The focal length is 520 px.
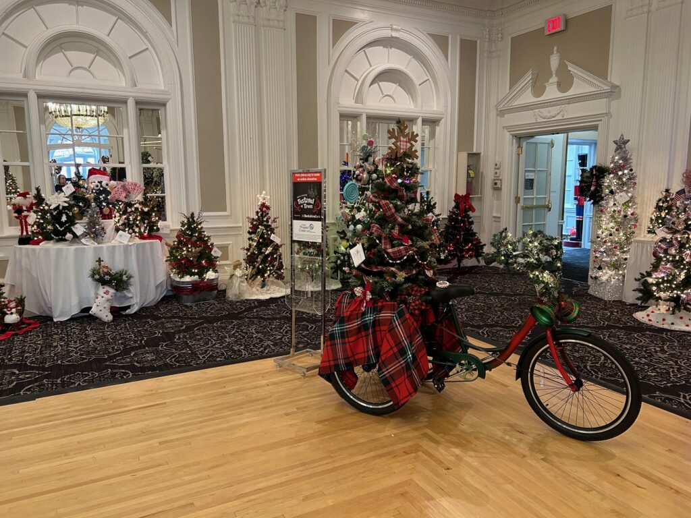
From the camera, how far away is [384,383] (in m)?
3.11

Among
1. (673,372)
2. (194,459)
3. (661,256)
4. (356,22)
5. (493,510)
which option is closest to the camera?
(493,510)

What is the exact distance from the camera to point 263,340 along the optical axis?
4.89 m

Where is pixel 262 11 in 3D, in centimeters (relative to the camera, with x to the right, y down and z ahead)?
(-114, -339, 709)

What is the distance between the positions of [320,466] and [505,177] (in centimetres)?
733

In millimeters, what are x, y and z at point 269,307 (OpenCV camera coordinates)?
(-901, 580, 6164)

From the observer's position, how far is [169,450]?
2.87m

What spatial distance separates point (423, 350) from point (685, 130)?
16.9ft

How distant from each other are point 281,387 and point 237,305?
2.68 m

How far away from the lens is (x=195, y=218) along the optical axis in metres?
6.94

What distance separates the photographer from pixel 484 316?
18.9ft

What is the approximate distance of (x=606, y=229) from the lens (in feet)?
21.3

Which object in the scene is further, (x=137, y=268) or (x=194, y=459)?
(x=137, y=268)

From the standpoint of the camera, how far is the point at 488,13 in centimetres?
882

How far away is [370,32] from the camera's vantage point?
8000mm

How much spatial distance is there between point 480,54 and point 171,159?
5.50 meters

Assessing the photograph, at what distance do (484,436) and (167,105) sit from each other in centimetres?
583

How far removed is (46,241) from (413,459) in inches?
190

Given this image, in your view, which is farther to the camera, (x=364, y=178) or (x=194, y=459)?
(x=364, y=178)

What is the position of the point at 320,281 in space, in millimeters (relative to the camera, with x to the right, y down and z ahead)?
(-191, 175, 4031)

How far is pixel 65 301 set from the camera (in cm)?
553

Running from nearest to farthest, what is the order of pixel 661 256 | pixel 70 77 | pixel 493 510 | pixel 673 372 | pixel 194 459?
pixel 493 510, pixel 194 459, pixel 673 372, pixel 661 256, pixel 70 77

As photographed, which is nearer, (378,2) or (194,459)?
(194,459)
